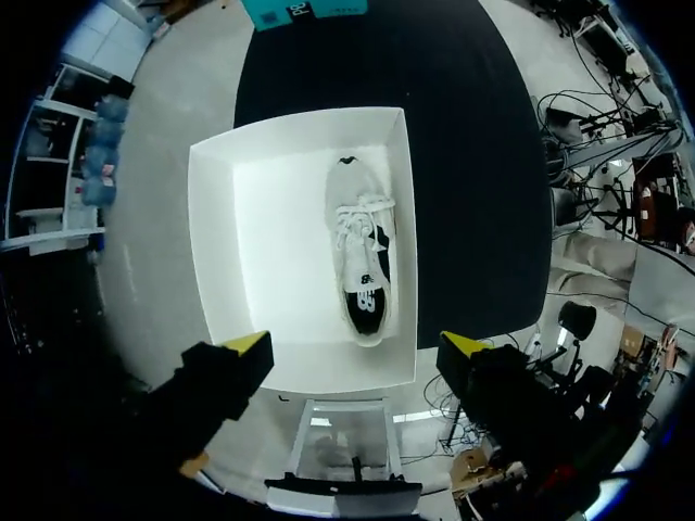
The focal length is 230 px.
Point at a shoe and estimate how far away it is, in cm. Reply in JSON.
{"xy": [361, 225], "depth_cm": 32.4}
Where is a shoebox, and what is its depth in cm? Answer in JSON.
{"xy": [262, 246], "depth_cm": 40.3}
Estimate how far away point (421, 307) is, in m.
0.419
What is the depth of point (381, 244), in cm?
34.2
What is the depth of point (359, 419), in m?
1.188
